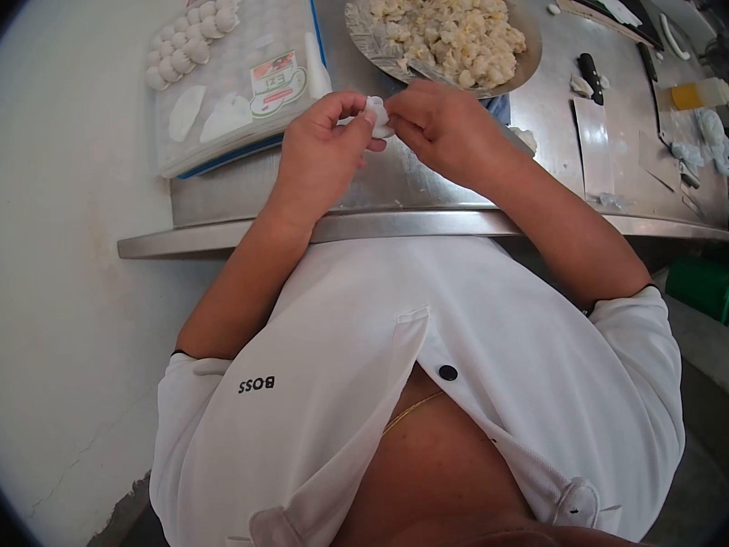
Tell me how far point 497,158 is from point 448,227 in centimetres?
9.3

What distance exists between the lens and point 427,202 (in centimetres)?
41.7

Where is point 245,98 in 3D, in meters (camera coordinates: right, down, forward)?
(-0.165, -0.239, 0.305)

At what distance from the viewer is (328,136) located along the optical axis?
213mm

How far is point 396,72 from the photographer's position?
305 millimetres

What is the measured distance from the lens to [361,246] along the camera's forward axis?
26.0cm

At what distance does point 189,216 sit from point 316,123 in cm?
38.7

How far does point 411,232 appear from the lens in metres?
0.273

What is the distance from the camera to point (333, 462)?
104mm

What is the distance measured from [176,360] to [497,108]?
56.4 cm

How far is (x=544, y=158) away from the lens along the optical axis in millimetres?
378

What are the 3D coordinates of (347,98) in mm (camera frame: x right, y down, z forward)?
(-15, -155, 214)

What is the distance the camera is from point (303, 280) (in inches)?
10.26

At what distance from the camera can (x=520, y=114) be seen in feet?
1.184

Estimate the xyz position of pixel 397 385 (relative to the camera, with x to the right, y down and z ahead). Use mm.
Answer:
(17, 58, 135)

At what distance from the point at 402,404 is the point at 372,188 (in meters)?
0.340
